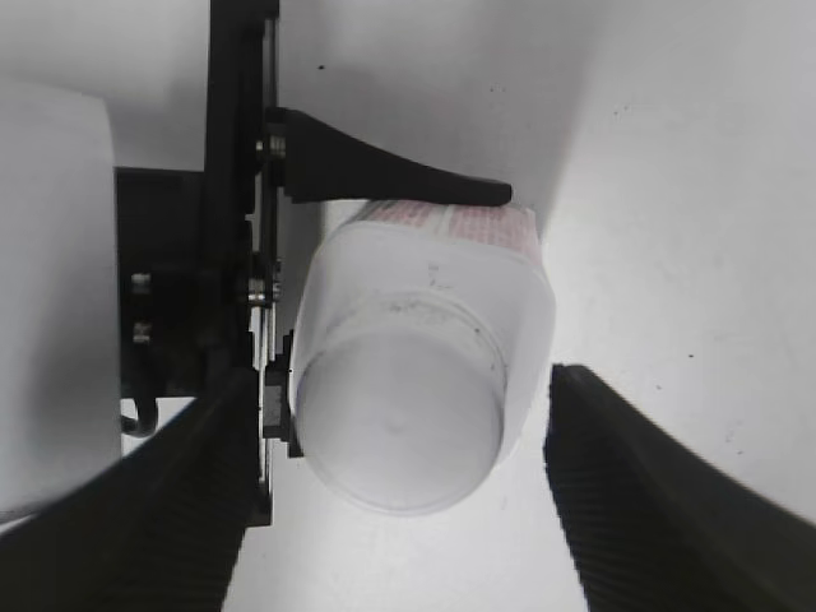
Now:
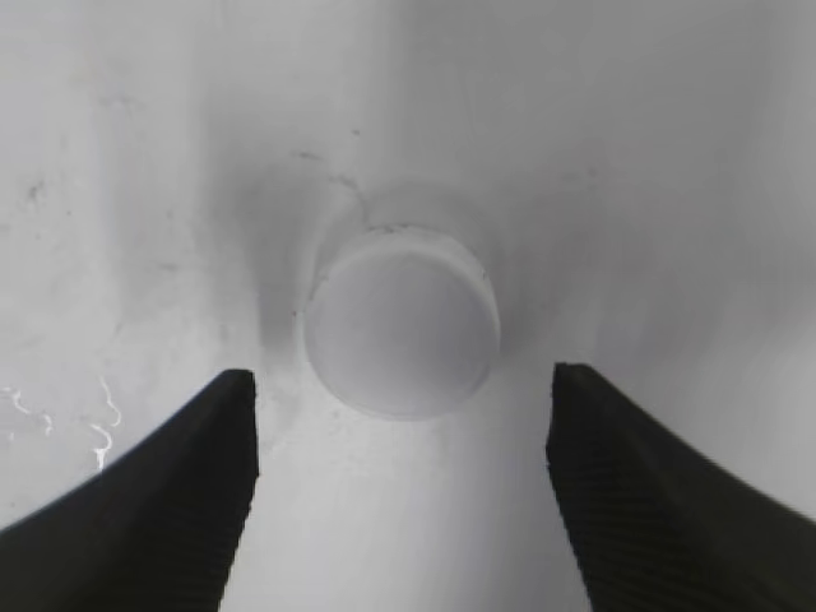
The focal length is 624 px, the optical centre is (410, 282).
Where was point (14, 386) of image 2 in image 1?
out of view
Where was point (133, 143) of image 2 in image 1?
out of view
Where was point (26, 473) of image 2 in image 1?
out of view
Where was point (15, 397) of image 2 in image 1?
out of view
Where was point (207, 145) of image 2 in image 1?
out of view
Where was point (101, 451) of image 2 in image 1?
out of view
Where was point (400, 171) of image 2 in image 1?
out of view
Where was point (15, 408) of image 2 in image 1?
out of view
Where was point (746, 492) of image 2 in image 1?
on the gripper
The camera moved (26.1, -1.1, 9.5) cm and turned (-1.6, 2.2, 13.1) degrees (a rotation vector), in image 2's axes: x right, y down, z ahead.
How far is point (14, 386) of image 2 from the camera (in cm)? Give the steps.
Match in image 1: out of view, so can't triangulate
Estimated depth: about 13.9 cm
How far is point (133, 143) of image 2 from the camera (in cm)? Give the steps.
Match in image 1: out of view, so can't triangulate
Estimated depth: about 11.7 cm
